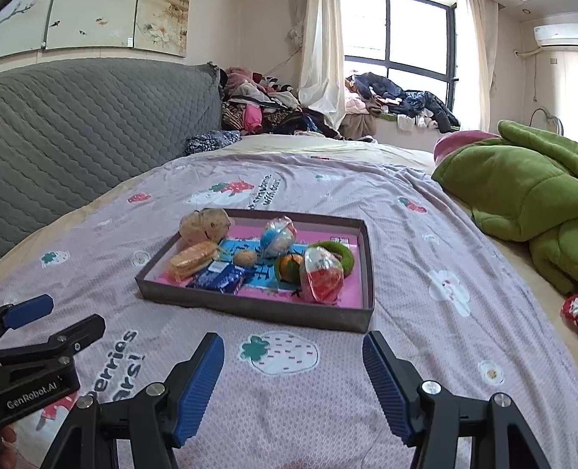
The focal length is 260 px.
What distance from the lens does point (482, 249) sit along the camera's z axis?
1.250 ft

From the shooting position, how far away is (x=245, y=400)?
182 millimetres

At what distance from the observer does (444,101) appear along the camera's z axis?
2677 millimetres

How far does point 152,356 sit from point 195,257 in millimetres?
157

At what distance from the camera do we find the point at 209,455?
133mm

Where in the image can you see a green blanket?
[553, 208]

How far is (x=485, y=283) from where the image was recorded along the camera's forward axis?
318 mm

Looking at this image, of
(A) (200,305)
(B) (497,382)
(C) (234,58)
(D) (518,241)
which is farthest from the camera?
(C) (234,58)

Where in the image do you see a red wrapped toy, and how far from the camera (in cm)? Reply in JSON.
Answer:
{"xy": [323, 273], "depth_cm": 28.0}

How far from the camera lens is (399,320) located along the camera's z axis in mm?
270

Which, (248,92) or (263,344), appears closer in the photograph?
(263,344)

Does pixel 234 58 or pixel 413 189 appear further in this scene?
pixel 234 58

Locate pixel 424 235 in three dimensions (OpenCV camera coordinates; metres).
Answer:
(0.255, -0.004, 0.450)

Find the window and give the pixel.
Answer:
(422, 38)

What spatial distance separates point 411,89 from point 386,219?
10.480ft

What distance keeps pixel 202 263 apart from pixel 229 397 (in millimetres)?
209

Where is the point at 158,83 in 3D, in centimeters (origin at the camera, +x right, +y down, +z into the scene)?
(-65.4, -78.5, 104.4)

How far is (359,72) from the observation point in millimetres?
2697

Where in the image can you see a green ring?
[340, 249]

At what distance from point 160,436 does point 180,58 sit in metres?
2.05

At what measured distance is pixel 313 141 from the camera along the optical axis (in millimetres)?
1455
